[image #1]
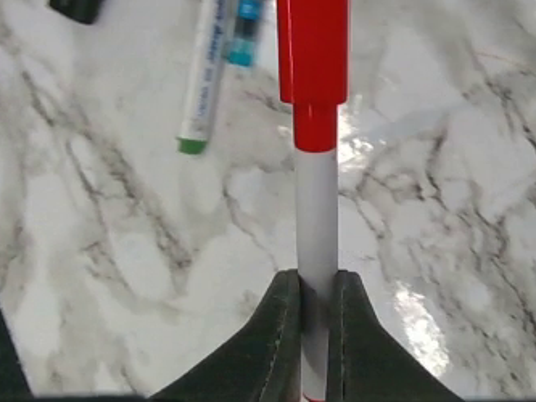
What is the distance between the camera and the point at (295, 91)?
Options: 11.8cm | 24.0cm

11.8cm

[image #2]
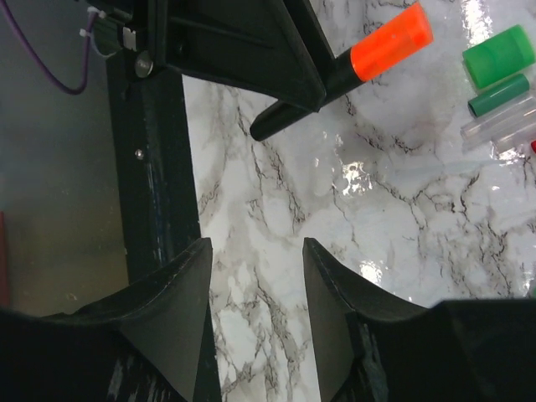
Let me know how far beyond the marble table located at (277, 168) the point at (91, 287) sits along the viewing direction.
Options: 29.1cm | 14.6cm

14.6cm

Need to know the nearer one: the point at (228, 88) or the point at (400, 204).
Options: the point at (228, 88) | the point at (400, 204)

the point at (400, 204)

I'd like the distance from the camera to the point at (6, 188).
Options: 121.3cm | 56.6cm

56.6cm

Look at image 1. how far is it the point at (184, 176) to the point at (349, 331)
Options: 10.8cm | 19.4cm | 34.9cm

19.4cm

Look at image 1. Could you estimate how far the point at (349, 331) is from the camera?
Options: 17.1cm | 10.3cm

10.3cm

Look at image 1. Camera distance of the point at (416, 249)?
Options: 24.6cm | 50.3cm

24.6cm

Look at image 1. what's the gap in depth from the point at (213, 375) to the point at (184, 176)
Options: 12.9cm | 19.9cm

19.9cm

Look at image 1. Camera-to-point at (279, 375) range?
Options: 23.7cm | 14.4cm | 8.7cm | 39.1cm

8.7cm

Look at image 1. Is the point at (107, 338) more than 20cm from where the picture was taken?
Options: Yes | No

Yes

